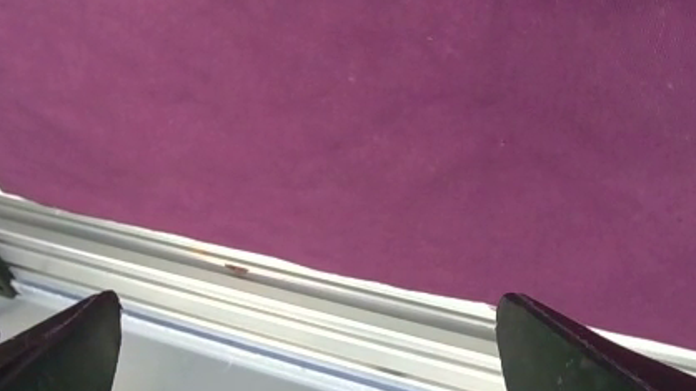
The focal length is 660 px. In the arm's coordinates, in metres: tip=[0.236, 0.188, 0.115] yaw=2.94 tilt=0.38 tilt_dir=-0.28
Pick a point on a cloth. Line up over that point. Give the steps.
Cloth: pixel (442, 54)
Where the gripper would land: (428, 56)
Error right in the image ~ 0.004 m
Error up in the image ~ 0.002 m
Image right, in the arm's axes = (cos(yaw), sin(yaw)) = (cos(2.94), sin(2.94)) = (-0.980, 0.200)
Image up, in the arm's axes = (-sin(yaw), cos(yaw)) = (-0.200, -0.980)
Move = error right * image right + error up * image up = 0.004 * (-0.980, 0.200) + 0.002 * (-0.200, -0.980) = (-0.004, -0.001) m
Target = tip + move = (0.236, 0.188) + (-0.004, -0.001) = (0.232, 0.187) m
Distance to move = sqrt((-0.004)**2 + (-0.001)**2) = 0.004 m
Lined up before the move (within 0.02 m)? 0.004 < 0.02, so yes
